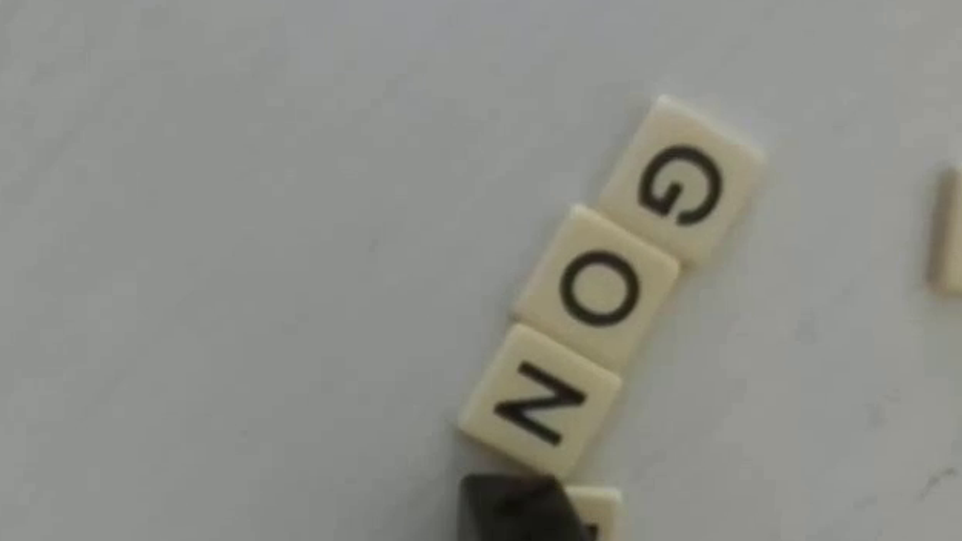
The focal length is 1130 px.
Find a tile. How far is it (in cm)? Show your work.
Position in the image: (687, 172)
Edge pixels: (650, 240), (719, 125)
Apparent span = √((719 - 650)² + (240 - 125)²) = 134 px
Physical span ≈ 1.9 cm
Distance from the camera = focal length × physical span / apparent span = 1130 × 1.9 / 134 = 16.0 cm
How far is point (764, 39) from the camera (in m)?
0.161
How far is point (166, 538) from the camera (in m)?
0.177
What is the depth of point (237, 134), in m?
0.164
